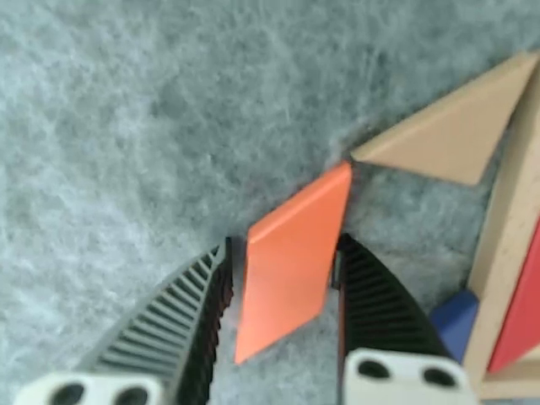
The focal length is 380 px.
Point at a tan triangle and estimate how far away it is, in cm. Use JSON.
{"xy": [439, 139], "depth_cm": 9.1}
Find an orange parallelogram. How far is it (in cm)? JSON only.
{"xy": [295, 228], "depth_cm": 9.7}
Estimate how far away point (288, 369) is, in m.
0.14
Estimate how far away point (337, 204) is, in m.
0.10
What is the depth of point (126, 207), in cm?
10.4
